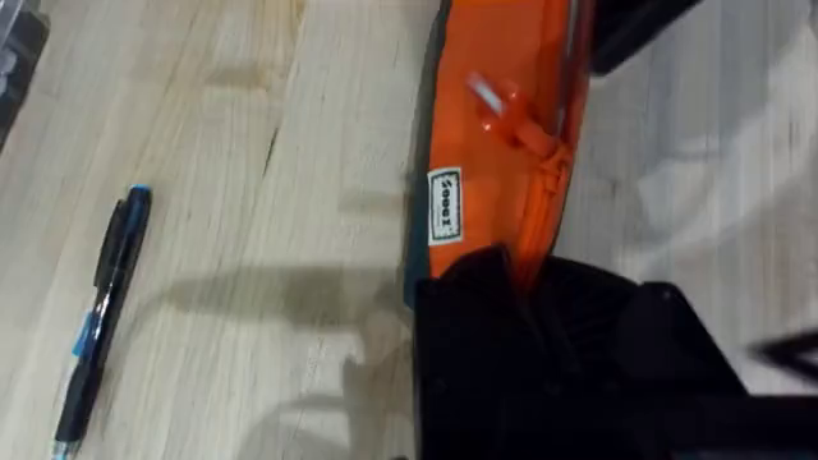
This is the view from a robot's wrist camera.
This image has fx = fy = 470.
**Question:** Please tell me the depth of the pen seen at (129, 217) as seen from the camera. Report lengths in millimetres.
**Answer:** 244 mm

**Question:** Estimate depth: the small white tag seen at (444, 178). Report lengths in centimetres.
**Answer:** 21 cm

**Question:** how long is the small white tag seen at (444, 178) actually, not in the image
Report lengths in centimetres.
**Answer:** 3 cm

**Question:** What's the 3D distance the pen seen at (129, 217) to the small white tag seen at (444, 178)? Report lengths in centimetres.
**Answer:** 17 cm

